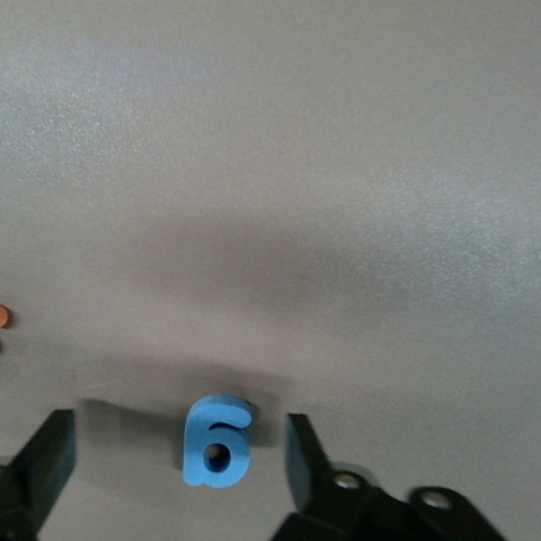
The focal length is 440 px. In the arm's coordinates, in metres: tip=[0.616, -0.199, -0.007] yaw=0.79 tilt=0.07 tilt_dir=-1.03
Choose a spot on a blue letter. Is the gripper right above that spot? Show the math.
Blue letter: at (218, 419)
Spot straight below the gripper: (180, 440)
Offset right in the image ≈ 0.015 m
Offset up in the image ≈ 0.013 m
Image right, in the arm's axes = (cos(yaw), sin(yaw)) = (cos(0.79), sin(0.79)) = (0.704, 0.710)
Image up, in the arm's axes = (-sin(yaw), cos(yaw)) = (-0.710, 0.704)
Move = offset right × image right + offset up × image up = 0.015 × (0.704, 0.710) + 0.013 × (-0.710, 0.704) = (0.001, 0.020) m
Goal = tip + move = (0.616, -0.199) + (0.001, 0.020) = (0.617, -0.179) m
Distance to move = √(0.001² + 0.020²) = 0.02002 m
Lined up (within 0.02 m)? 0.02002 ≥ 0.02, so no
